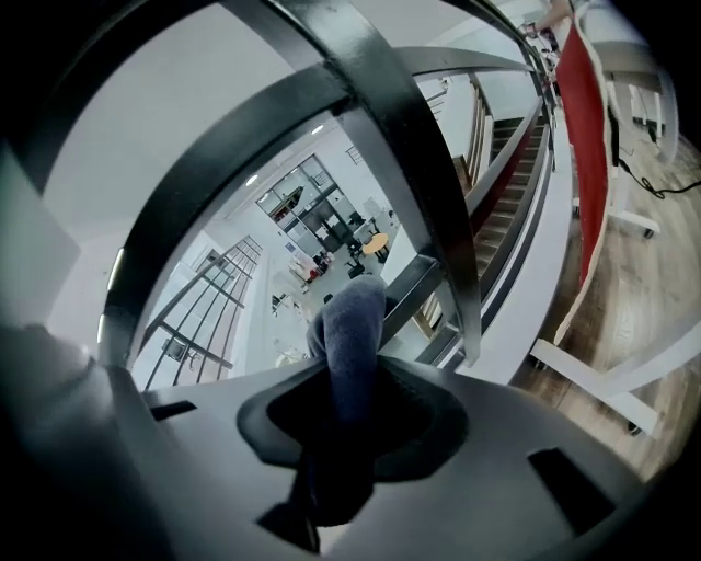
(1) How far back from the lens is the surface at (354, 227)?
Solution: Roughly 902.4 cm.
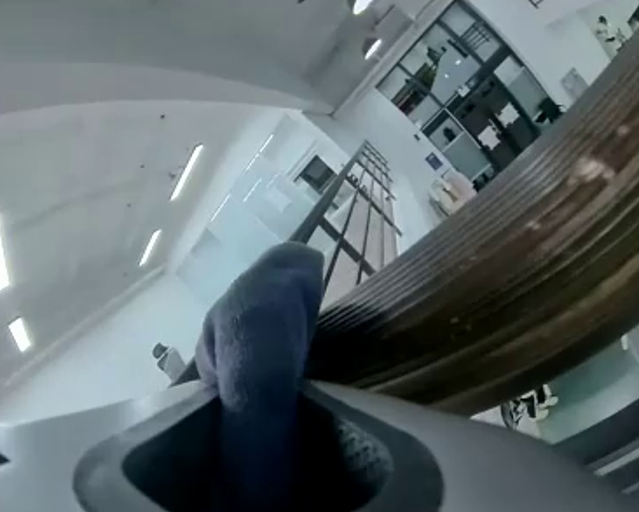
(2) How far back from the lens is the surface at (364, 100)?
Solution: Roughly 713.4 cm.
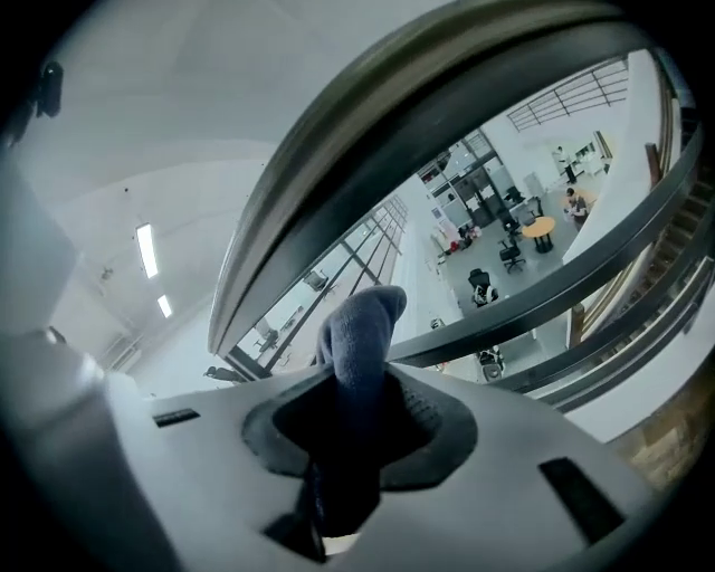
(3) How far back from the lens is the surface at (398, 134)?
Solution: Roughly 9.4 cm.
